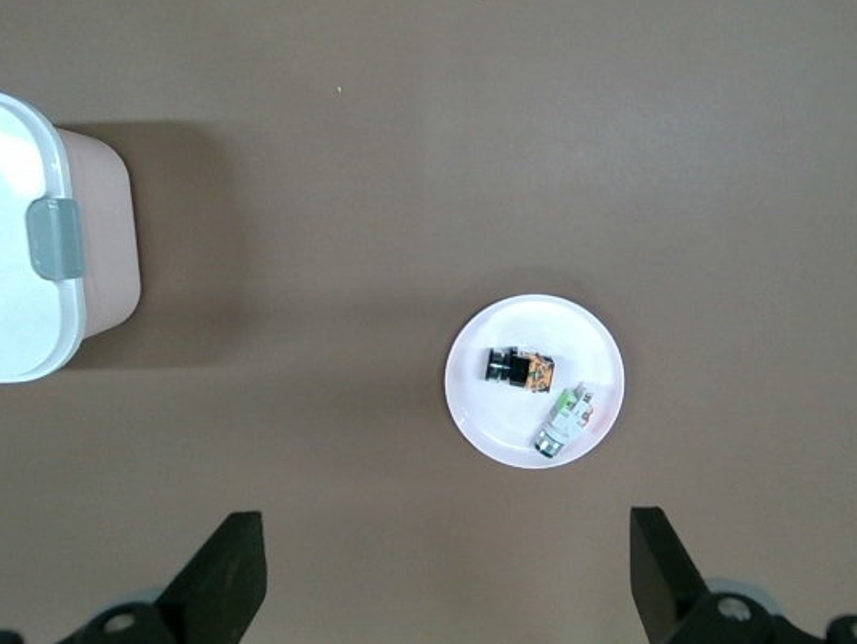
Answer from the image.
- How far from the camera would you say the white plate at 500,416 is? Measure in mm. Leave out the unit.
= 659
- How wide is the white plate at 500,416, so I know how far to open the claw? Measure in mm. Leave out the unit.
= 185
